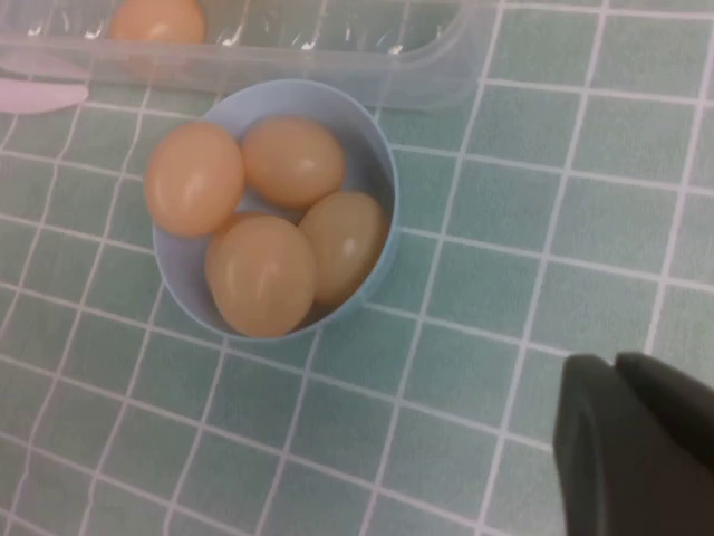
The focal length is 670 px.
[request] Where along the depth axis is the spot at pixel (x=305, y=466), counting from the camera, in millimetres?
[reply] Roughly 317 mm from the viewpoint.
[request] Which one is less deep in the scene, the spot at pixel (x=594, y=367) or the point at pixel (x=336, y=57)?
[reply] Closer: the spot at pixel (x=594, y=367)
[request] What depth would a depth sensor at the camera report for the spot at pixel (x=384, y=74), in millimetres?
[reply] Roughly 289 mm from the viewpoint.
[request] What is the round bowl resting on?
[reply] A green tiled surface
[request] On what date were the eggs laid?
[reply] The photo can't show when the eggs were laid.
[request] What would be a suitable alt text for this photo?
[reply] Brown eggs in a round bowl beside a clear plastic container on green tiles, with a dark gripper at the lower right.
